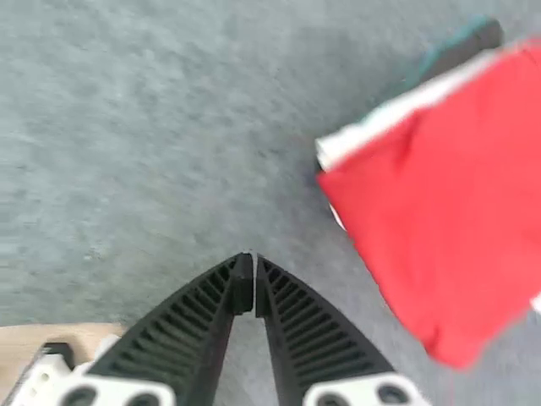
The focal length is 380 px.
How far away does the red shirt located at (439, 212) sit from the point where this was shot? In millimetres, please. ~230 mm
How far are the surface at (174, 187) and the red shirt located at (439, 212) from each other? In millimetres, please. ~167 mm
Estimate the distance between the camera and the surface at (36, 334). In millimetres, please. ~236 mm
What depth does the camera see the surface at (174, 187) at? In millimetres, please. ~249 mm
